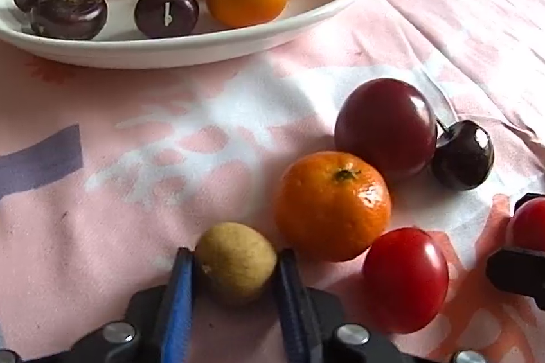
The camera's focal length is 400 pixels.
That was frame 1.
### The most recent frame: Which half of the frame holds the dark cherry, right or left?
right

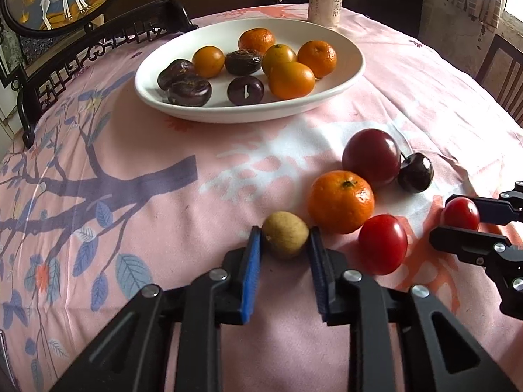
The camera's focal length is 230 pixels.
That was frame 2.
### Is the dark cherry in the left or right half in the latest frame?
right

